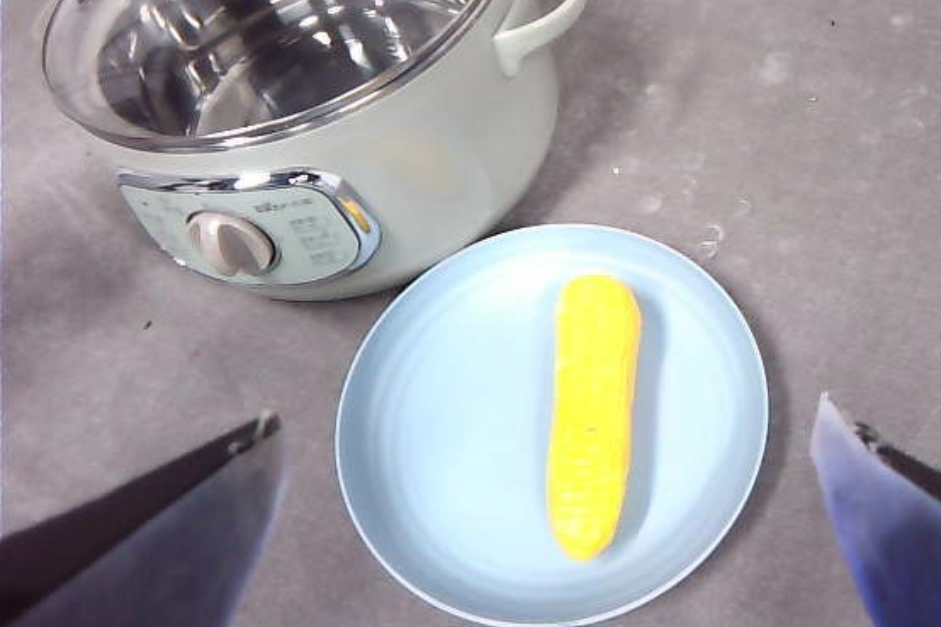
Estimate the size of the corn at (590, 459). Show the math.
Actual size ≈ 12.9 cm
Edges: (585, 560), (601, 276)
Apparent size = √((601 - 585)² + (560 - 276)²) = 284 px
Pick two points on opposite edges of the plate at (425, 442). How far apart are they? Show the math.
Actual size ≈ 19.7 cm
Edges: (357, 526), (750, 329)
Apparent size = √((750 - 357)² + (526 - 329)²) = 440 px
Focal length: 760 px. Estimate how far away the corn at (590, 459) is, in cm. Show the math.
Depth = focal length × actual size / apparent size = 760 × 12.9 / 284 = 34.5 cm
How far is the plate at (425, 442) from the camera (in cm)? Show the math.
Depth = focal length × actual size / apparent size = 760 × 19.7 / 440 = 34.0 cm
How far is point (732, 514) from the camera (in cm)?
31.2
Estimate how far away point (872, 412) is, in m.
0.347
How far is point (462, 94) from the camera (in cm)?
35.3
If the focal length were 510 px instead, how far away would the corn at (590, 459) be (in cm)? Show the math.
Depth = focal length × actual size / apparent size = 510 × 12.9 / 284 = 23.2 cm
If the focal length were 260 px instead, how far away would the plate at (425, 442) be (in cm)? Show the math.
Depth = focal length × actual size / apparent size = 260 × 19.7 / 440 = 11.6 cm
